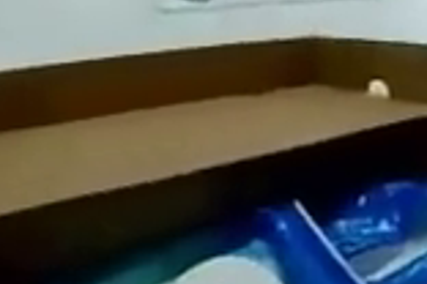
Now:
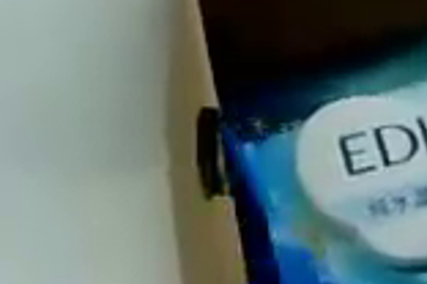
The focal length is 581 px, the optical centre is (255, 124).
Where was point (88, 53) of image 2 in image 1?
out of view
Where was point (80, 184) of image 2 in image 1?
out of view
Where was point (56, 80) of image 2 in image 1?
out of view
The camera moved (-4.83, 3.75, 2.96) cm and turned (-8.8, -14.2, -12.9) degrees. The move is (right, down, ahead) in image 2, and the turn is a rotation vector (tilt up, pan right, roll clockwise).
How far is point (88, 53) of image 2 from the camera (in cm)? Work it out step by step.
In image 1: out of view, so can't triangulate
Depth by eye ≈ 29.3 cm
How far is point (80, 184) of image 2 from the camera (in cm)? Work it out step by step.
In image 1: out of view, so can't triangulate
Depth by eye ≈ 24.3 cm
